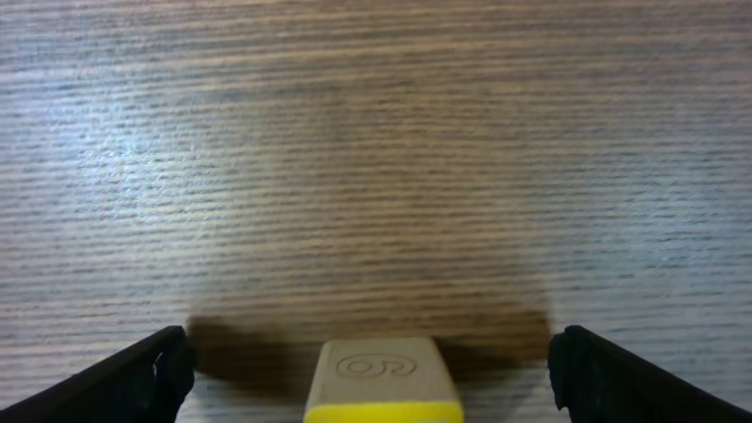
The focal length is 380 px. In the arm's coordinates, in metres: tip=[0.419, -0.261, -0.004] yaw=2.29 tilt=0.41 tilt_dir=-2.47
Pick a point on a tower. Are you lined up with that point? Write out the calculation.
Tower: at (382, 378)
Spot straight below the gripper: (373, 347)
Gap right in the picture ≈ 0.001 m
Gap up in the picture ≈ 0.000 m
Picture right, in the arm's axes = (cos(yaw), sin(yaw)) = (cos(2.29), sin(2.29)) = (-0.659, 0.752)
Picture up, in the arm's axes = (-sin(yaw), cos(yaw)) = (-0.752, -0.659)
Move = gap right × picture right + gap up × picture up = 0.001 × (-0.659, 0.752) + 0.000 × (-0.752, -0.659) = (-0.001, 0.001) m
Target = tip + move = (0.419, -0.261) + (-0.001, 0.001) = (0.418, -0.260) m
Distance to move = √((-0.001)² + 0.001²) = 0.001 m
Lined up (within 0.02 m)? 0.001 < 0.02, so yes
